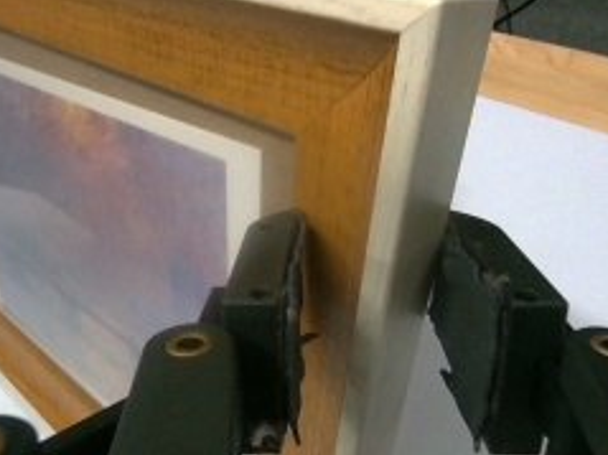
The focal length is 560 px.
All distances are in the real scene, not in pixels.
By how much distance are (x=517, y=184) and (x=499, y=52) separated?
0.157 metres

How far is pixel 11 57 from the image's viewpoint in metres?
0.169

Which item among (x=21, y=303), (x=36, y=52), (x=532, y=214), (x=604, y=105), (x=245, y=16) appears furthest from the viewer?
(x=604, y=105)

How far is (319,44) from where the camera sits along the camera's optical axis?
0.082m

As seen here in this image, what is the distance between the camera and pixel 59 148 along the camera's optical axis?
166 millimetres

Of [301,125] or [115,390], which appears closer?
[301,125]

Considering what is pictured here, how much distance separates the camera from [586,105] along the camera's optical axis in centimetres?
35.2

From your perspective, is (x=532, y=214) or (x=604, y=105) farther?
(x=604, y=105)

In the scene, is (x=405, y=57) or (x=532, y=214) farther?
(x=532, y=214)

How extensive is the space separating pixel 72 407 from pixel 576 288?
224 millimetres

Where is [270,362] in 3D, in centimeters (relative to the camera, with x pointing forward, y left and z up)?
(7.1, 0.4, -1.7)

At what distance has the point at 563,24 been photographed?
1433 millimetres

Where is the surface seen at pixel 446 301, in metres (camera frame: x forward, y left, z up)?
(0.091, -0.024, -0.012)

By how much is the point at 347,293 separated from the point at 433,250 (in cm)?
1.6

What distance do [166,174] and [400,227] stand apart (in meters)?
0.064

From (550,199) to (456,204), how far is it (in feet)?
0.156

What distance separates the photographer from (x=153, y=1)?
10.0 cm

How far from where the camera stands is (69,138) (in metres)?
0.158

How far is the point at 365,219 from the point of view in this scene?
0.082 m

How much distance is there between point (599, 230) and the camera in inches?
10.44

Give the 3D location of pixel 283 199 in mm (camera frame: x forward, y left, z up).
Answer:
(97, 3, 5)

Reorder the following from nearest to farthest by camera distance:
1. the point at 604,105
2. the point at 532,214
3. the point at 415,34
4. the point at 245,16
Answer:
the point at 415,34, the point at 245,16, the point at 532,214, the point at 604,105

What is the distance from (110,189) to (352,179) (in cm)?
8.9
